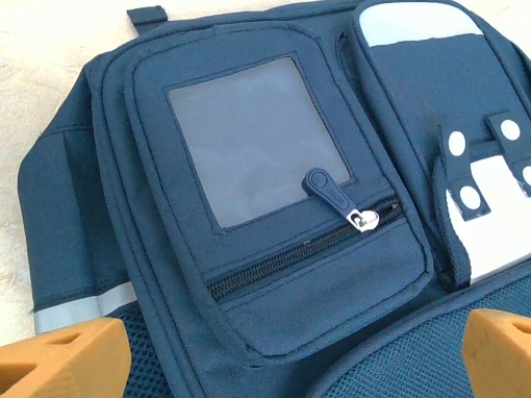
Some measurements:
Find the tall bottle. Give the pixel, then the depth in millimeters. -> I don't see a tall bottle.
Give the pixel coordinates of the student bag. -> <272, 279>
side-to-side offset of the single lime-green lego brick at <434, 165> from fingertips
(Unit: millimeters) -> I can't see the single lime-green lego brick here.
